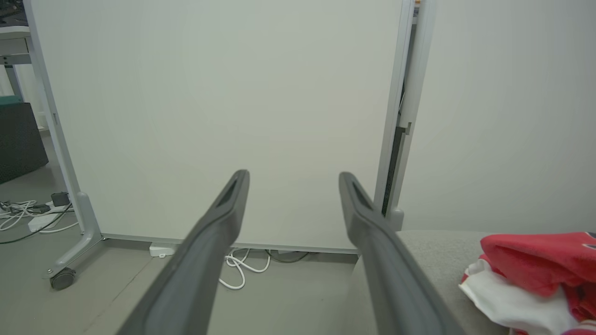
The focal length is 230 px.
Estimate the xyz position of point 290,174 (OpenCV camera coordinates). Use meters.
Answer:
(-0.015, 0.025, 0.675)

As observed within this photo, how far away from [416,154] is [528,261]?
0.463 meters

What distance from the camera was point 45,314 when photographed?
0.586 m

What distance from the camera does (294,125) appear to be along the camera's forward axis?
623 millimetres

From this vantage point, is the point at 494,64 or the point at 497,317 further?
the point at 494,64

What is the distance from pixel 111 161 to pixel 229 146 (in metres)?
0.392

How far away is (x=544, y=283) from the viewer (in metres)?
0.184

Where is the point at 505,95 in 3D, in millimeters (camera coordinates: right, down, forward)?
(528, -179, 547)

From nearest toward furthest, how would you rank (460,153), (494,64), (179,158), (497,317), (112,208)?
(497,317) → (494,64) → (460,153) → (179,158) → (112,208)

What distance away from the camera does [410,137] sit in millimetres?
608

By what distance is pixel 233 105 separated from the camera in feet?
2.015

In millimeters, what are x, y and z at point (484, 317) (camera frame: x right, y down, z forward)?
(210, 168, 240)

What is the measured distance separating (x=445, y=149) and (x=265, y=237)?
605mm

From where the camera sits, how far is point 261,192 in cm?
70.3

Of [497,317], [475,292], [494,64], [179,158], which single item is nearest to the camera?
[497,317]

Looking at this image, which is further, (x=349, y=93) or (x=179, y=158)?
(x=179, y=158)

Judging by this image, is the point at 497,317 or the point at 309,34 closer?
the point at 497,317

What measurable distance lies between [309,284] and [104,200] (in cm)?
74.0

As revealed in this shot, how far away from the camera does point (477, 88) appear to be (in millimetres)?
548

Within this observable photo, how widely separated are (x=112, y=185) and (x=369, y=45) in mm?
873

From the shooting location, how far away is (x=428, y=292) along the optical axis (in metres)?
0.056

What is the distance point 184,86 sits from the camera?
0.604 metres

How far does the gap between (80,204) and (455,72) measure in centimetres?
120.1
